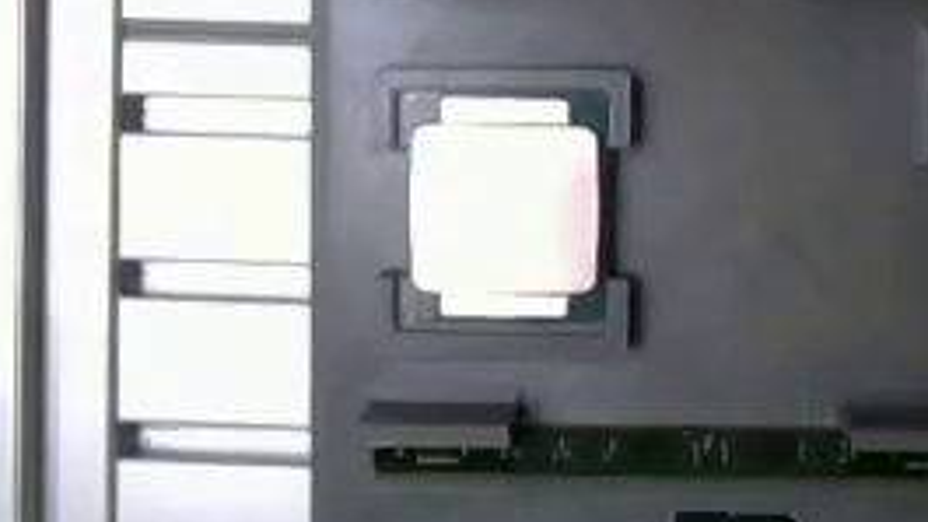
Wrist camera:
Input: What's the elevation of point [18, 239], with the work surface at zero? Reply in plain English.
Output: It's 0 centimeters up.
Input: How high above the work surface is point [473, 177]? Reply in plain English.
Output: It's 2 centimeters up.
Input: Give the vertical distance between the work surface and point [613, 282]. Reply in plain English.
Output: It's 2 centimeters up.
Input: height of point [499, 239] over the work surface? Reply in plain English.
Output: It's 2 centimeters up.
